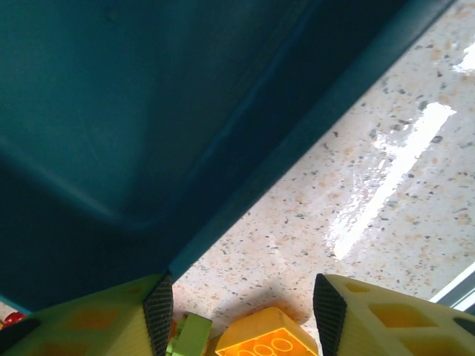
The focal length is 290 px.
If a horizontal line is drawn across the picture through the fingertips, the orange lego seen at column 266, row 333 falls below it.
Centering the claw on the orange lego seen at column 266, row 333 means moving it 1.5cm to the right and 8.7cm down.
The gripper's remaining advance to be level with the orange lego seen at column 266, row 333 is 4.7cm.
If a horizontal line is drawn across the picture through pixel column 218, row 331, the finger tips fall above it.
